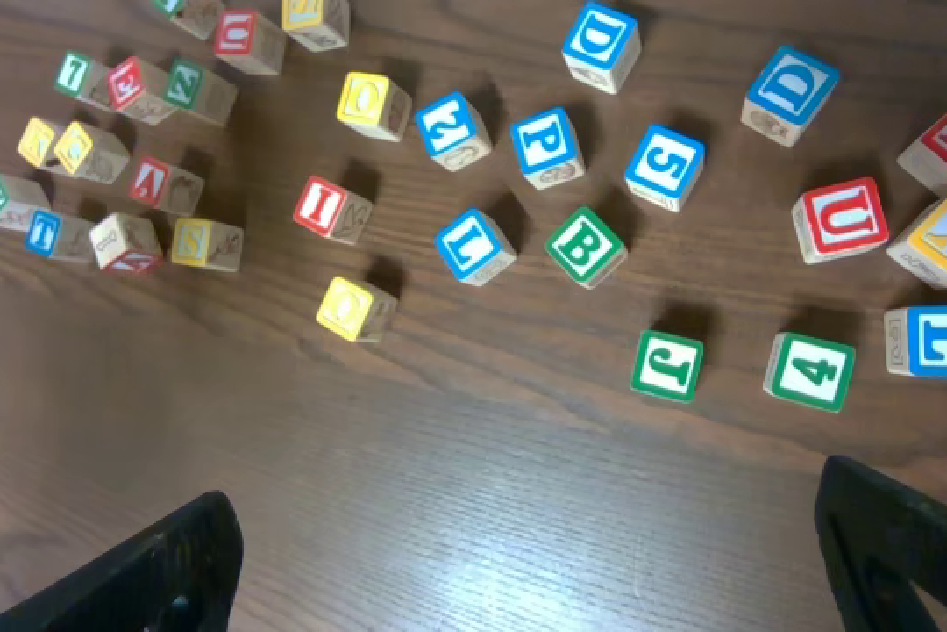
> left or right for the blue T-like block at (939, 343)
Right
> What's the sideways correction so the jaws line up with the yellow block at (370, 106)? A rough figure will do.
Left 8 cm
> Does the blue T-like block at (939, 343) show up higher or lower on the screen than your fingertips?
Higher
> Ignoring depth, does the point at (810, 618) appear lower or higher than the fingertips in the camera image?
Lower
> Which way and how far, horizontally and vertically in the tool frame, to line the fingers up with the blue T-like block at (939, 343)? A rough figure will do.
Right 18 cm, down 4 cm
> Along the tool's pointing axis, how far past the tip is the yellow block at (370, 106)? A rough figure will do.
About 28 cm
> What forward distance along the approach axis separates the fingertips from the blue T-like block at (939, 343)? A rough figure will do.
About 14 cm
